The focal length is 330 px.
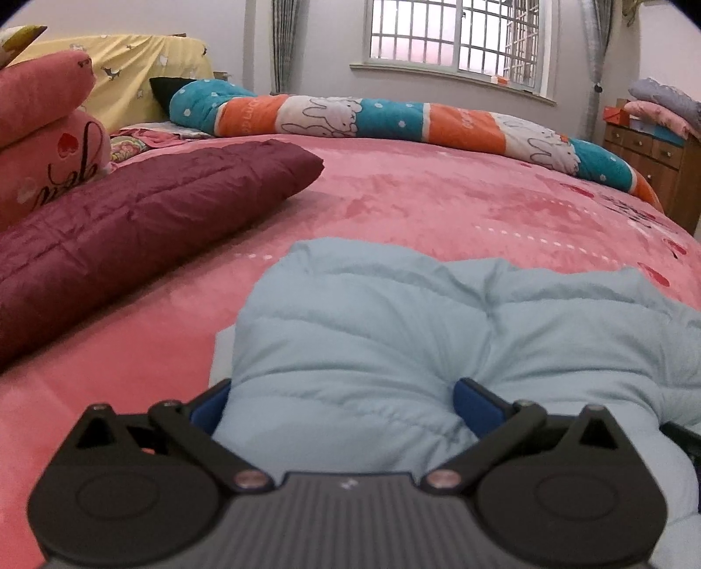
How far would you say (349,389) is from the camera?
0.108 metres

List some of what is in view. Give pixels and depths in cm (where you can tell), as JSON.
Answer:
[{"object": "wide bed", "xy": [416, 197], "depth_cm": 39.8}, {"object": "barred window", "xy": [455, 37]}, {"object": "long rolled quilt", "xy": [394, 116], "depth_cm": 82.4}, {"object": "dark red cushion", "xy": [131, 231], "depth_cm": 20.2}]

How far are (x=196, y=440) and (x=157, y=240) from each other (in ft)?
0.667

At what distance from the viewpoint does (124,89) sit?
0.799 m

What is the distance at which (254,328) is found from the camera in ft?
0.448

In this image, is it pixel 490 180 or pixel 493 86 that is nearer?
pixel 490 180

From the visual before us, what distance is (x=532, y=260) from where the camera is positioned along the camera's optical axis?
27.9 cm

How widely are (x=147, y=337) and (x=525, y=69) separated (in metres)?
2.608

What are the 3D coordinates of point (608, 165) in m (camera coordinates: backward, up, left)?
(-0.709, 0.441, -0.811)

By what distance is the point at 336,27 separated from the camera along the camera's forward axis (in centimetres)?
159.1

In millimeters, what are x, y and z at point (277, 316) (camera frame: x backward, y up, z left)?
(-139, -4, 31)

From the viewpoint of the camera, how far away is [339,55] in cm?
171.2

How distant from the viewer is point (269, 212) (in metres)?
0.350

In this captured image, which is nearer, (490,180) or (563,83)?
(490,180)

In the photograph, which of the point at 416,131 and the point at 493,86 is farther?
the point at 493,86

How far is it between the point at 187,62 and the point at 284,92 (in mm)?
919

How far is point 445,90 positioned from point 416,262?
86.12 inches

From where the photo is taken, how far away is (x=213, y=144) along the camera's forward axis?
76.6cm
